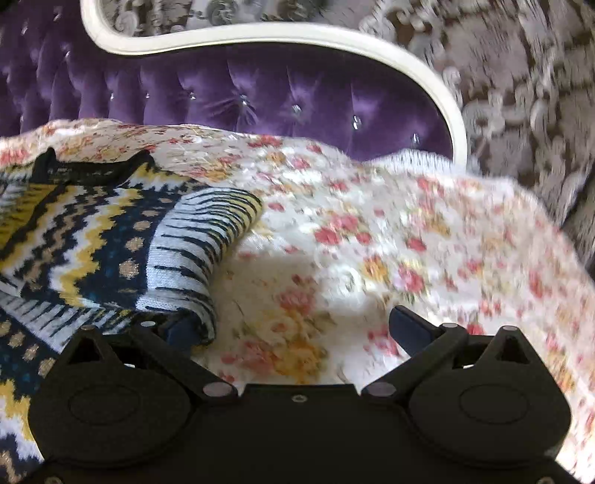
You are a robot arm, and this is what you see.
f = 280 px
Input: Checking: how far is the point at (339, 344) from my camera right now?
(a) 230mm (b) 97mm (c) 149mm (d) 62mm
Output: c
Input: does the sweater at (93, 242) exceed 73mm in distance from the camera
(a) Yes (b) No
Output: a
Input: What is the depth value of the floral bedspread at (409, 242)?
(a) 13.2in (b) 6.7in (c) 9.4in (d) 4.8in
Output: c
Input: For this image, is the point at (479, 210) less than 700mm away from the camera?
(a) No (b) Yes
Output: b
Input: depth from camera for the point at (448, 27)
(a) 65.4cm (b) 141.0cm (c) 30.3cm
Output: c
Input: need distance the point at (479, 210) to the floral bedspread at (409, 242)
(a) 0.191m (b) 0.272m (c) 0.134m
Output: a
